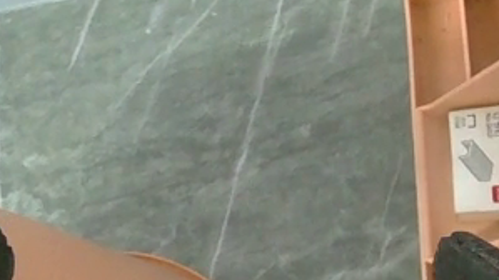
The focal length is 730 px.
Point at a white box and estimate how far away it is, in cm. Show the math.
Position in the image: (483, 134)
Opposite edges: (480, 106), (488, 218)
Apparent size = sqrt((488 - 480)**2 + (218 - 106)**2) = 112 px
Physical size ~ 5.6 cm
Depth = focal length * physical size / apparent size = 730 * 5.6 / 112 = 36.5 cm
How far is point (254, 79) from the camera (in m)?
0.462
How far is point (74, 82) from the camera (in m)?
0.512
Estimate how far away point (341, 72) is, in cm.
44.3
